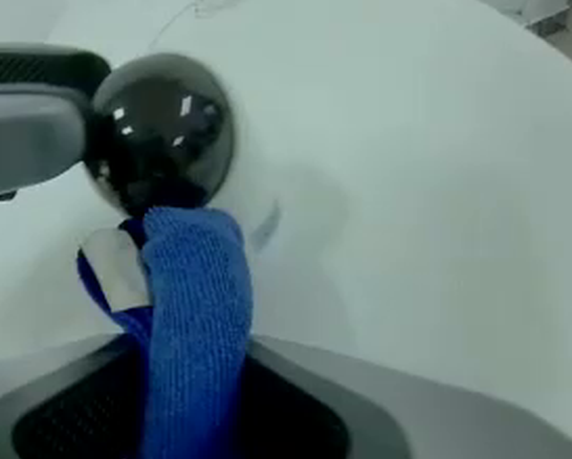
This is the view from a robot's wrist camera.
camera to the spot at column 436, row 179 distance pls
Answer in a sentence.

I'd say 18.1 centimeters.

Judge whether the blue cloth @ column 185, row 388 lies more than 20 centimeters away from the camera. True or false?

False

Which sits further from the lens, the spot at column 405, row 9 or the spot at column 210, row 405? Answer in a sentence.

The spot at column 405, row 9 is more distant.

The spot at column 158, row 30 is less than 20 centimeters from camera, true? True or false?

False

